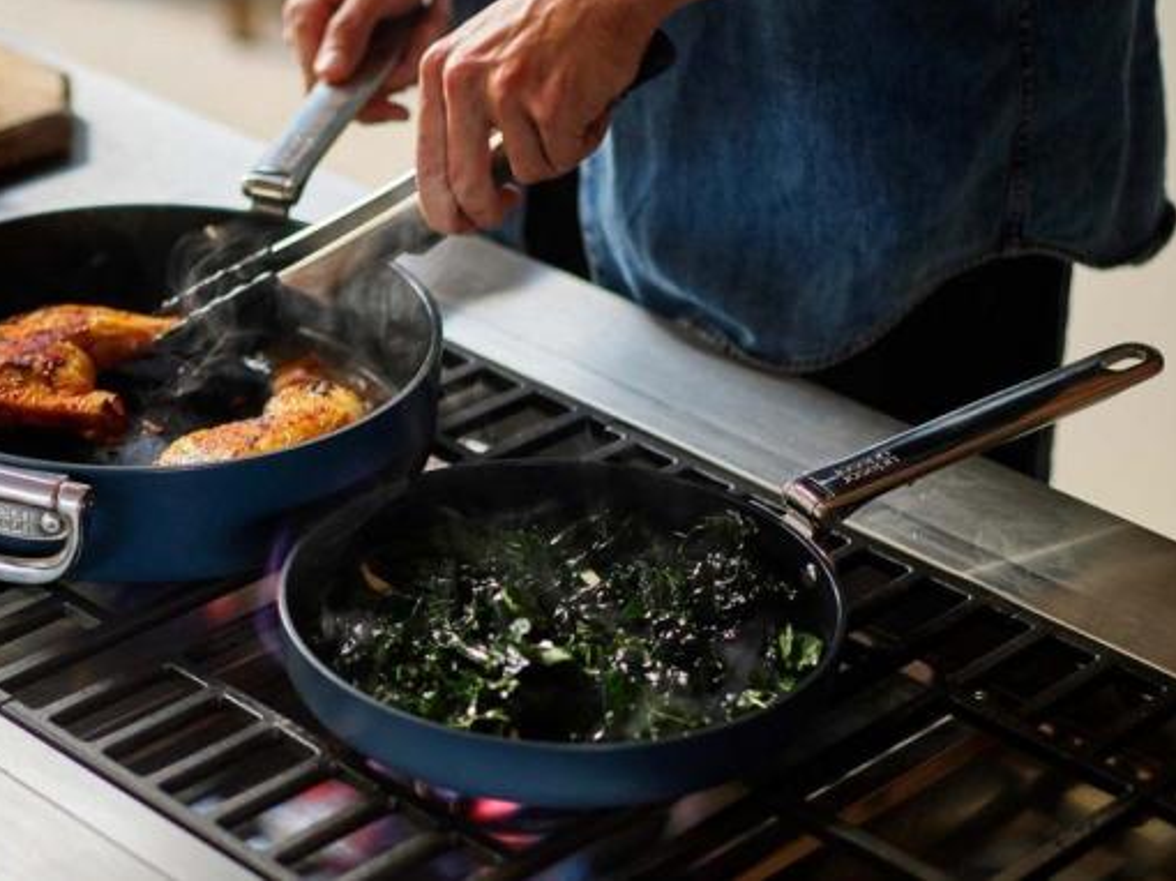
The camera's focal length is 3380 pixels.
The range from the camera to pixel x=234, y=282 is 166.1 cm.
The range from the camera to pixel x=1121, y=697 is 146.0 cm.
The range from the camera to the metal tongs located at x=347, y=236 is 162.8 cm.
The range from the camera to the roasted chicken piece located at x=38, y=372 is 158.0 cm.
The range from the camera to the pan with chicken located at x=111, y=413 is 158.2 cm.
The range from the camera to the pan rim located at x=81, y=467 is 143.5 cm.
